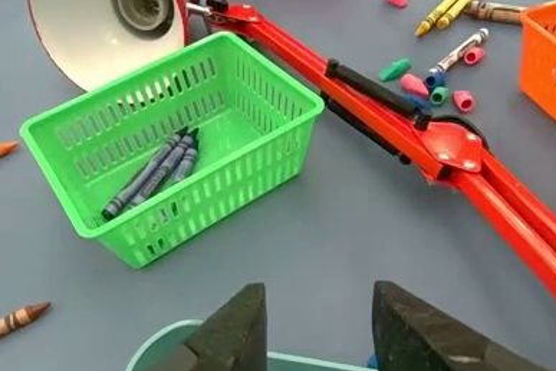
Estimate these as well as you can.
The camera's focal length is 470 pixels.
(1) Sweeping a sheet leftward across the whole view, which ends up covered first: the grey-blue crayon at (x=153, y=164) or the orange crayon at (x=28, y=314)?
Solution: The grey-blue crayon
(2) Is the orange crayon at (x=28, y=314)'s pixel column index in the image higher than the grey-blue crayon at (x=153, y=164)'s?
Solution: No
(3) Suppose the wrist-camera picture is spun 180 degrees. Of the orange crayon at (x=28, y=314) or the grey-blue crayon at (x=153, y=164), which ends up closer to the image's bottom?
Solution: The grey-blue crayon
